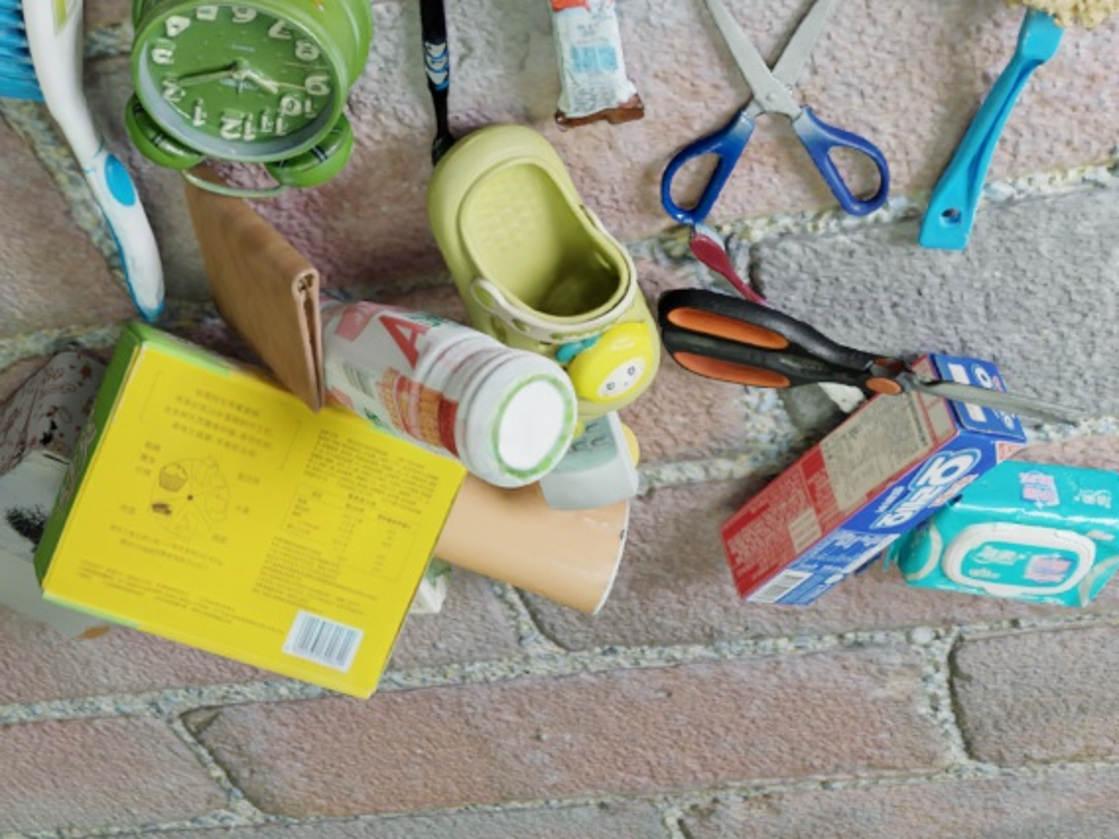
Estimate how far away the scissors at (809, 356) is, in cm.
97.7
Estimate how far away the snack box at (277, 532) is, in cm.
104.1
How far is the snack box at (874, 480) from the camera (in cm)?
105.9
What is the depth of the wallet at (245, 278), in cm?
96.9
